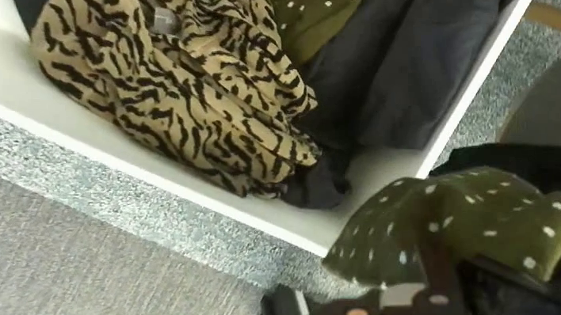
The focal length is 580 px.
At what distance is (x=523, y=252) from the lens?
0.490ft

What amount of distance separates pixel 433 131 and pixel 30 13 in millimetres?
286

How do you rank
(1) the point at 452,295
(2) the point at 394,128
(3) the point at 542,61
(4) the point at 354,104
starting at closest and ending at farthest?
(1) the point at 452,295 → (2) the point at 394,128 → (4) the point at 354,104 → (3) the point at 542,61

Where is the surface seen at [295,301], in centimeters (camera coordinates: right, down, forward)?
(3.4, 31.3, 124.4)

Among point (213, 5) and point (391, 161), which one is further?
point (213, 5)

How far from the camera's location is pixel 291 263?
4.262ft

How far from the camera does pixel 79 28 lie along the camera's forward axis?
1.349 ft

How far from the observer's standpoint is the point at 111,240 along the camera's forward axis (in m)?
1.245

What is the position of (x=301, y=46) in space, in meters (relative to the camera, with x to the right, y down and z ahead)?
(0.015, -0.077, 0.410)

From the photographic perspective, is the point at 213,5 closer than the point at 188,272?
Yes

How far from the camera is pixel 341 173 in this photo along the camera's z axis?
1.429 feet

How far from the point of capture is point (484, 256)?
15.2 centimetres

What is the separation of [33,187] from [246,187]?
0.927 meters

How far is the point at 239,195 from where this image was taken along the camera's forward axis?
1.270 ft

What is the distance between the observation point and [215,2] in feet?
1.410

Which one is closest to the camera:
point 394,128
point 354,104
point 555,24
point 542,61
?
point 394,128

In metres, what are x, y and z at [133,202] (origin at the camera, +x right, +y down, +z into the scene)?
(-0.296, 0.093, 1.226)

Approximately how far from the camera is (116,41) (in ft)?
1.323

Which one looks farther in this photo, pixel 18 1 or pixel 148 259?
pixel 148 259

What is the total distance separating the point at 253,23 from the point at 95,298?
1.012 m

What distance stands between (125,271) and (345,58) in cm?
98.3

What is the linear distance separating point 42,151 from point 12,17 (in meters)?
0.786

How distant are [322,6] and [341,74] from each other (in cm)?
4.8
